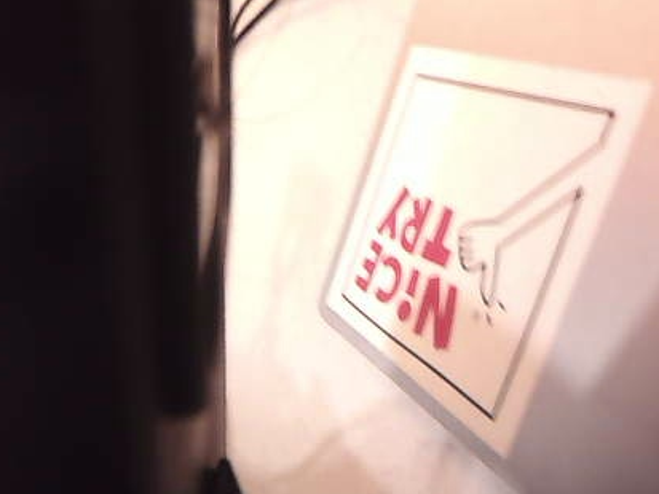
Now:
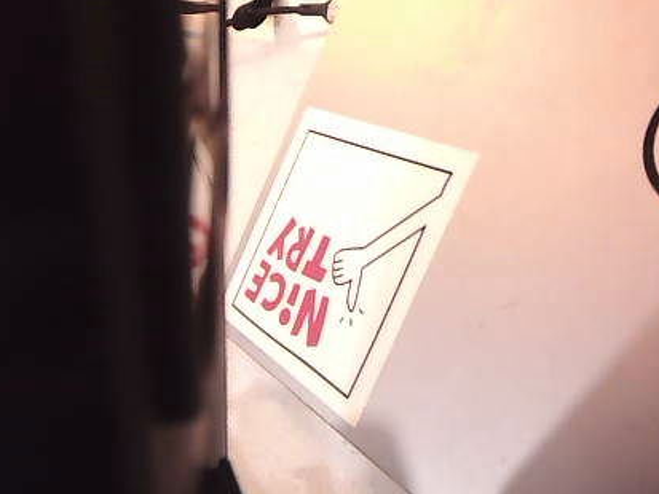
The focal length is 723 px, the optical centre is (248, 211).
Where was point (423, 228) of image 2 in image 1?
[578, 191]
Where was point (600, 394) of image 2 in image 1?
out of view
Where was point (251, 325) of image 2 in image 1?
[366, 321]
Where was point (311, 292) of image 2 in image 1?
[435, 280]
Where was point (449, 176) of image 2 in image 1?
[609, 117]
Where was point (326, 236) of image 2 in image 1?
[448, 208]
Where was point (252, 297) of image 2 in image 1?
[364, 286]
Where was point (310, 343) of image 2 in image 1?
[438, 345]
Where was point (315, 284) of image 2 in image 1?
[438, 270]
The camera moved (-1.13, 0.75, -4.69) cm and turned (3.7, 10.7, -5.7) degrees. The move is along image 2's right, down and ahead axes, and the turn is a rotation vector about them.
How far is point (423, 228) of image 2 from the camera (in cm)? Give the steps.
Match in image 1: (578, 191)
Lens distortion: small
With the camera's turn undone = (578, 191) rotated by (-3.7, -10.7, 5.7) degrees = (425, 262)
Parallax in y = 262 − 228 = 34 px
Pixels from centre = 262 − 211 = 51 px
Depth = (focal length × move down − pixels from centre × move ahead) / parallax = (723 × 0.75 − 51 × (-4.69)) / 34 = (542.25 − (-239.19)) / 34 = 781.44 / 34 = 23.0 cm
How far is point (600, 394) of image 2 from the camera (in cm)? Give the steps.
Match in image 1: out of view, so can't triangulate
Depth ≈ 16.8 cm
